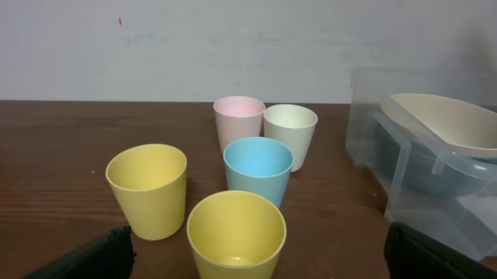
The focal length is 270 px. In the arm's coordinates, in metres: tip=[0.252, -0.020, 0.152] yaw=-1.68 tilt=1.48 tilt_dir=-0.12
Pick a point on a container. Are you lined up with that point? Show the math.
Container: pixel (449, 188)
Spot straight below the gripper: below the picture
Gap right in the picture ≈ 0.180 m
Gap up in the picture ≈ 0.116 m
Picture right, in the arm's axes = (cos(yaw), sin(yaw)) = (cos(-1.68), sin(-1.68)) = (-0.109, -0.994)
Picture up, in the arm's axes = (-sin(yaw), cos(yaw)) = (0.994, -0.109)
Move = gap right · picture right + gap up · picture up = 0.180 · (-0.109, -0.994) + 0.116 · (0.994, -0.109) = (0.096, -0.192) m
Target = tip + move = (0.252, -0.020) + (0.096, -0.192) = (0.348, -0.212) m
Distance to move = √(0.096² + (-0.192)²) = 0.215 m
Lined up (within 0.02 m)? 0.215 ≥ 0.02, so no
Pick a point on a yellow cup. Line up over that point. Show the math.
Yellow cup: pixel (146, 174)
Spot straight below the gripper: below the picture
Gap right in the picture ≈ -0.112 m
Gap up in the picture ≈ 0.169 m
Picture right, in the arm's axes = (cos(yaw), sin(yaw)) = (cos(-1.68), sin(-1.68)) = (-0.109, -0.994)
Picture up, in the arm's axes = (-sin(yaw), cos(yaw)) = (0.994, -0.109)
Move = gap right · picture right + gap up · picture up = -0.112 · (-0.109, -0.994) + 0.169 · (0.994, -0.109) = (0.180, 0.093) m
Target = tip + move = (0.252, -0.020) + (0.180, 0.093) = (0.432, 0.073) m
Distance to move = √(0.180² + 0.093²) = 0.203 m
Lined up before the move (within 0.02 m)? 0.203 ≥ 0.02, so no
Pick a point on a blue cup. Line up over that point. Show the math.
Blue cup: pixel (258, 158)
Spot straight below the gripper: below the picture
Gap right in the picture ≈ 0.012 m
Gap up in the picture ≈ 0.203 m
Picture right, in the arm's axes = (cos(yaw), sin(yaw)) = (cos(-1.68), sin(-1.68)) = (-0.109, -0.994)
Picture up, in the arm's axes = (-sin(yaw), cos(yaw)) = (0.994, -0.109)
Move = gap right · picture right + gap up · picture up = 0.012 · (-0.109, -0.994) + 0.203 · (0.994, -0.109) = (0.200, -0.034) m
Target = tip + move = (0.252, -0.020) + (0.200, -0.034) = (0.452, -0.054) m
Distance to move = √(0.200² + (-0.034)²) = 0.203 m
Lined up before the move (within 0.02 m)? 0.203 ≥ 0.02, so no
